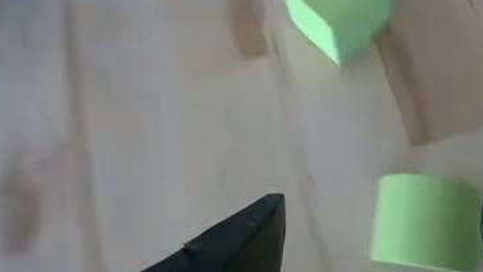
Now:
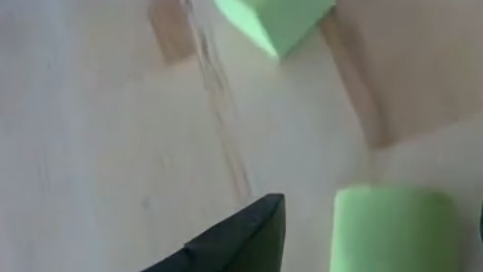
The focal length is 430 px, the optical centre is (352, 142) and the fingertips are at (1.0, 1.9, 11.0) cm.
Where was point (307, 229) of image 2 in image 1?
[354, 206]
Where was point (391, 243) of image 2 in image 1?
[426, 220]
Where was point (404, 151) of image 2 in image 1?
[438, 149]
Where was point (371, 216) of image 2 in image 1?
[408, 199]
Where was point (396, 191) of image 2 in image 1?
[430, 180]
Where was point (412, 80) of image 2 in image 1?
[449, 90]
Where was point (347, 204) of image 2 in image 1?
[389, 188]
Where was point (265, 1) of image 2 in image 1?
[337, 18]
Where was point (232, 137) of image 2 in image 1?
[296, 127]
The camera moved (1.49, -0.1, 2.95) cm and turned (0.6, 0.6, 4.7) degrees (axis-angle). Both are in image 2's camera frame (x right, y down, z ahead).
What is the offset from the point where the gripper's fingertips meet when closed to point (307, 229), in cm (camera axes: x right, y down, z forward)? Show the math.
In image 1: (354, 206)
Lens distortion: small
Without the rotation = (354, 206) rotated by (-0.6, -0.6, -4.7) degrees = (355, 210)
Parallax in x = 355 - 307 = 48 px
Pixels from centre = 355 - 352 = 3 px
Depth = (focal length * move right - pixels from centre * move ahead) / parallax = (430 * 1.49 - 3 * 2.95) / 48 = (640.7 - 8.85) / 48 = 631.85 / 48 = 13.2 cm
Right of the camera = (x - centre x) * depth / focal length = (307 - 352) * 13.2 / 430 = -1.4 cm
Down from the camera = (y - centre y) * depth / focal length = (229 - 142) * 13.2 / 430 = 2.7 cm
Offset = (right, down, depth) - fingertips = (-1.4, 2.7, 13.2) - (1.0, 1.9, 11.0) = (-2.4, 0.8, 2.2) cm
Between the fingers? no
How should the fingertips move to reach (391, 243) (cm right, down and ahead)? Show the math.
In image 1: (426, 220)
Lens distortion: small
Without the rotation = (426, 220) rotated by (-0.6, -0.6, -4.7) degrees = (428, 218)
Parallax in x = 428 - 391 = 37 px
Pixels from centre = 428 - 352 = 76 px
Depth = (focal length * move right - pixels from centre * move ahead) / parallax = (430 * 1.49 - 76 * 2.95) / 37 = (640.7 - 224.2) / 37 = 416.5 / 37 = 11.3 cm
Right of the camera = (x - centre x) * depth / focal length = (391 - 352) * 11.3 / 430 = 1.0 cm
Down from the camera = (y - centre y) * depth / focal length = (243 - 142) * 11.3 / 430 = 2.7 cm
Offset = (right, down, depth) - fingertips = (1.0, 2.7, 11.3) - (1.0, 1.9, 11.0) = (0.0, 0.8, 0.3) cm
Between the fingers? yes
